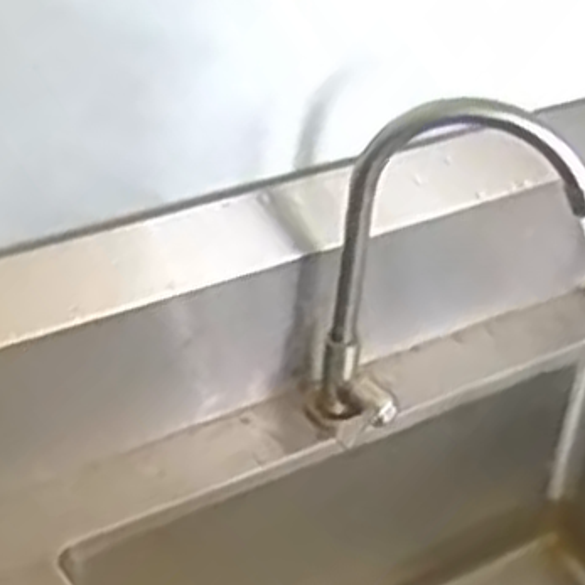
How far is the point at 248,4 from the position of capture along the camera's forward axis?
30.44 inches

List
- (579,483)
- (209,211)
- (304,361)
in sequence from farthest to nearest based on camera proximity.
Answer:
(579,483), (304,361), (209,211)

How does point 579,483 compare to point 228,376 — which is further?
point 579,483

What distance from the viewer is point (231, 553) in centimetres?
110.9

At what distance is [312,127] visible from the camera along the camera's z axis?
33.63 inches

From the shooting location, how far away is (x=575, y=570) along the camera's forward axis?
42.57 inches

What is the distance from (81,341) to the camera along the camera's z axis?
82.6cm

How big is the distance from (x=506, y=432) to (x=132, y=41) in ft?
1.755

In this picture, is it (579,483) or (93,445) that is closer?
(93,445)

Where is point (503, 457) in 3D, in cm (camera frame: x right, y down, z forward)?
(19.7, 15.5, 109.5)

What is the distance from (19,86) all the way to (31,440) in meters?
0.256

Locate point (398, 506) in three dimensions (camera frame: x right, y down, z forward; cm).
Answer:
(10.1, 20.5, 112.0)

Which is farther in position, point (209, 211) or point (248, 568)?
point (248, 568)

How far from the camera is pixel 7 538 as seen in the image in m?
0.840

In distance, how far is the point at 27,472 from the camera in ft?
2.760

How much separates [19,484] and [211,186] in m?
0.249

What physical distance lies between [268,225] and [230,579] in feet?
1.371

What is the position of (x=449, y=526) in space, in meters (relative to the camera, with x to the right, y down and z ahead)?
(0.150, 0.224, 1.115)

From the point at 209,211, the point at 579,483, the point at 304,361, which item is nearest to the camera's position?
the point at 209,211

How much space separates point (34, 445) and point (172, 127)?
0.244m

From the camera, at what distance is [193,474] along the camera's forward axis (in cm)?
87.4

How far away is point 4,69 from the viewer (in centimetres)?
70.6

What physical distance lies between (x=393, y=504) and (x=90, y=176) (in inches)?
19.77
